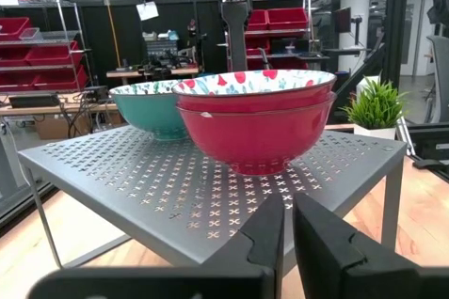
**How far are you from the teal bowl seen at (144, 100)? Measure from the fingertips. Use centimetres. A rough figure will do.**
22 centimetres

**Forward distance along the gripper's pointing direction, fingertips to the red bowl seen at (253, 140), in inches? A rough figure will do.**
3 inches

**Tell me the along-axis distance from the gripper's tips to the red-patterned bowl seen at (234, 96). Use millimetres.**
80 millimetres

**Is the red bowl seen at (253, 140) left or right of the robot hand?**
Left

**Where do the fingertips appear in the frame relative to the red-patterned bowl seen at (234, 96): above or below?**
Below

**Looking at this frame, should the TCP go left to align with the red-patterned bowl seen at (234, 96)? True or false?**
True

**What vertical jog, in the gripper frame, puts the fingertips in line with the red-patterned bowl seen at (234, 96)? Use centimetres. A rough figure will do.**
Up by 3 centimetres

